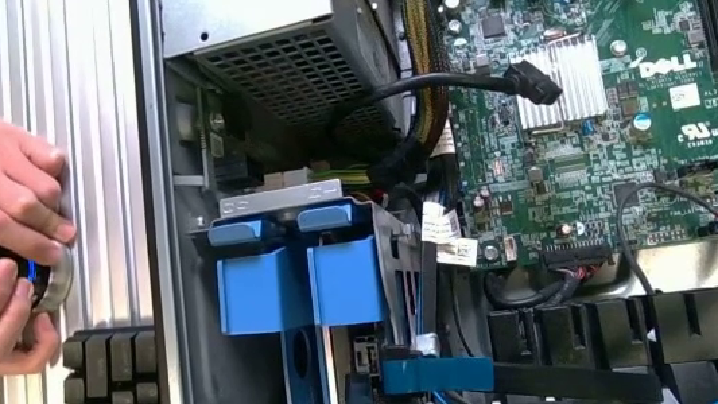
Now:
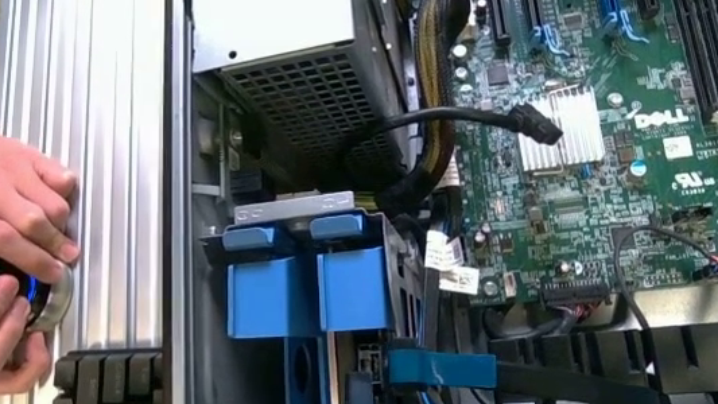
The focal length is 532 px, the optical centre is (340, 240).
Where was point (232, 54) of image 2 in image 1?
[203, 36]
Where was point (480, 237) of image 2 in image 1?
[478, 202]
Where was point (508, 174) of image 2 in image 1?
[506, 133]
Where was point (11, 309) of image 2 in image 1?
[14, 291]
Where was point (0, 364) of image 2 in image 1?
[11, 345]
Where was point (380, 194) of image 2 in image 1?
[373, 167]
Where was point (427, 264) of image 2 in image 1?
[424, 238]
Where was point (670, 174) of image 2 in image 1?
[676, 126]
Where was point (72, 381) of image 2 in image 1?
[80, 361]
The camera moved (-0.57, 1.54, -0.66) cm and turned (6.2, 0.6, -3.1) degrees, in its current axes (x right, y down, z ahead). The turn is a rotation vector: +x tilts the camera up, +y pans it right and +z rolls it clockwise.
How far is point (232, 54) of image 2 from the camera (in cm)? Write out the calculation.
In image 1: (203, 36)
Lens distortion: small
Without the rotation = (203, 36) rotated by (-6.2, -0.6, 3.1) degrees = (211, 92)
Shift in y = 92 − 54 = 38 px
Pixels from centre = 92 − 240 = -148 px
Depth = (focal length × move down − pixels from centre × move ahead) / shift = (532 × 1.54 − (-148) × (-0.66)) / 38 = (819.28 − 97.68) / 38 = 721.6 / 38 = 19.0 cm
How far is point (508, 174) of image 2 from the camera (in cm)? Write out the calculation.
In image 1: (506, 133)
Lens distortion: small
Without the rotation = (506, 133) rotated by (-6.2, -0.6, 3.1) degrees = (501, 201)
Shift in y = 201 − 174 = 27 px
Pixels from centre = 201 − 240 = -39 px
Depth = (focal length × move down − pixels from centre × move ahead) / shift = (532 × 1.54 − (-39) × (-0.66)) / 27 = (819.28 − 25.74) / 27 = 793.54 / 27 = 29.4 cm
